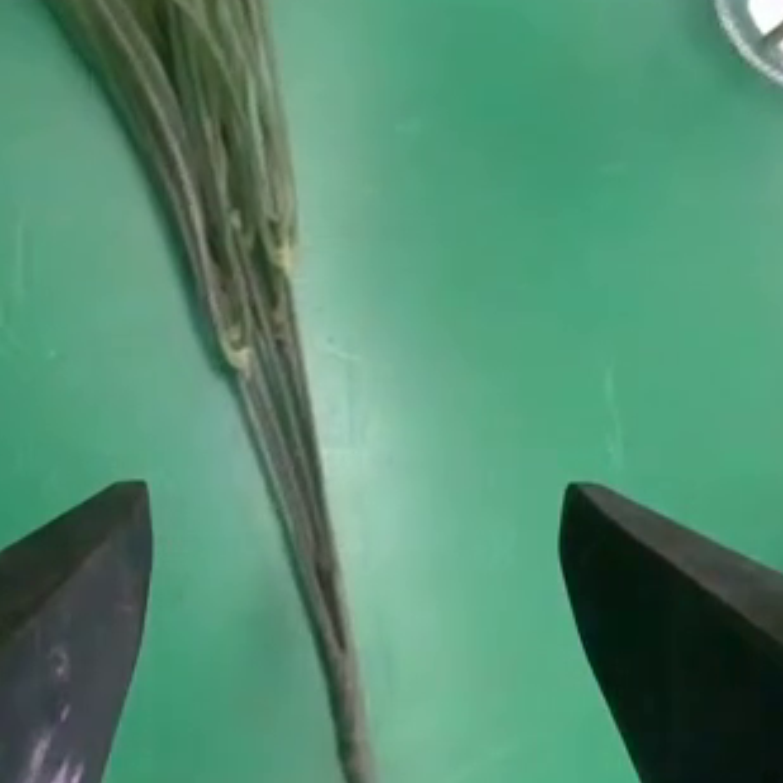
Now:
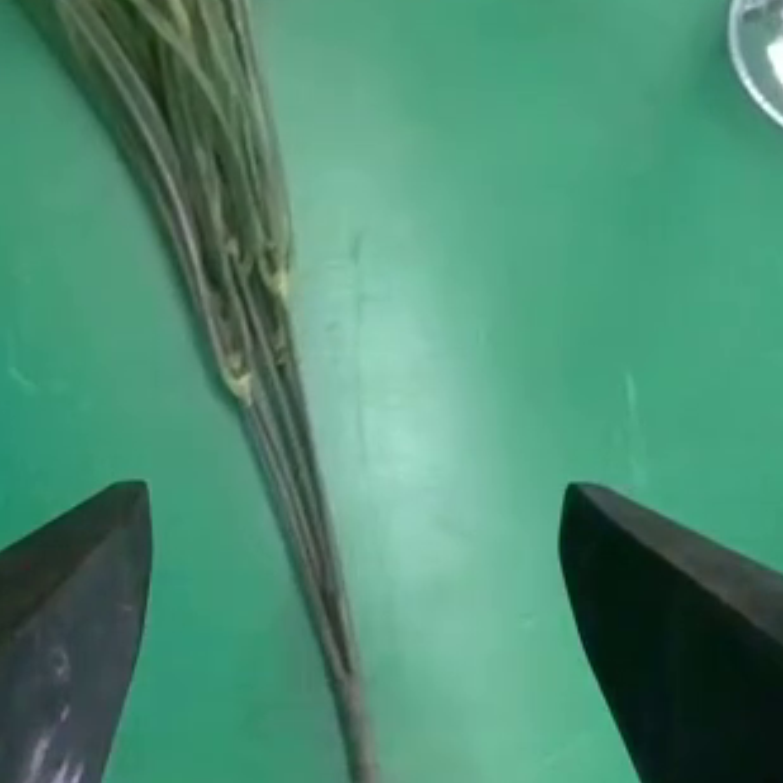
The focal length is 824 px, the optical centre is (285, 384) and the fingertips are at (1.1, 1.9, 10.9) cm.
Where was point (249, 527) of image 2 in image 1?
[242, 504]
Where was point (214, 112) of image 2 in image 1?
[223, 79]
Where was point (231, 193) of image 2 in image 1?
[237, 163]
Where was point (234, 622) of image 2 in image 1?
[226, 599]
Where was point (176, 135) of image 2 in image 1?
[183, 101]
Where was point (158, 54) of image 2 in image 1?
[166, 19]
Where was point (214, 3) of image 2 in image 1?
out of view
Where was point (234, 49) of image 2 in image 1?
[244, 20]
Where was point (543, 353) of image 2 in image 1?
[524, 336]
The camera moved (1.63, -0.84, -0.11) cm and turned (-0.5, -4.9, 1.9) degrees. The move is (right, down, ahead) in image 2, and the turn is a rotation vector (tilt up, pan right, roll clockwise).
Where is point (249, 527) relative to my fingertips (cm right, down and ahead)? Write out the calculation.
Same point in image 1: (242, 504)
Lens distortion: small
Corrected for the turn = (242, 504) rotated by (0.5, 4.9, -1.9) degrees = (316, 497)
Shift in x = 316 - 249 = 67 px
Pixels from centre = 316 - 285 = 31 px
Depth = (focal length * move right - pixels from centre * move ahead) / shift = (824 * 1.63 - 31 * (-0.11)) / 67 = (1343.12 - (-3.41)) / 67 = 1346.53 / 67 = 20.1 cm
Right of the camera = (x - centre x) * depth / focal length = (249 - 285) * 20.1 / 824 = -0.9 cm
Down from the camera = (y - centre y) * depth / focal length = (527 - 384) * 20.1 / 824 = 3.5 cm
From the fingertips = (right, down, depth) - fingertips = (-0.9, 3.5, 20.1) - (1.1, 1.9, 10.9) = (-2.0, 1.6, 9.2) cm
Is that point where the fingertips would close? no
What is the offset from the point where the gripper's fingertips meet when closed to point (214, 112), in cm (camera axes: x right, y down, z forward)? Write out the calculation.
Same point in image 1: (223, 79)
Lens distortion: small
Corrected for the turn = (223, 79) rotated by (0.5, 4.9, -1.9) degrees = (283, 73)
Shift in x = 283 - 214 = 69 px
Pixels from centre = 283 - 285 = -2 px
Depth = (focal length * move right - pixels from centre * move ahead) / shift = (824 * 1.63 - (-2) * (-0.11)) / 69 = (1343.12 - 0.22) / 69 = 1342.9 / 69 = 19.5 cm
Right of the camera = (x - centre x) * depth / focal length = (214 - 285) * 19.5 / 824 = -1.7 cm
Down from the camera = (y - centre y) * depth / focal length = (112 - 384) * 19.5 / 824 = -6.4 cm
From the fingertips = (right, down, depth) - fingertips = (-1.7, -6.4, 19.5) - (1.1, 1.9, 10.9) = (-2.8, -8.3, 8.6) cm
Is that point where the fingertips would close? no
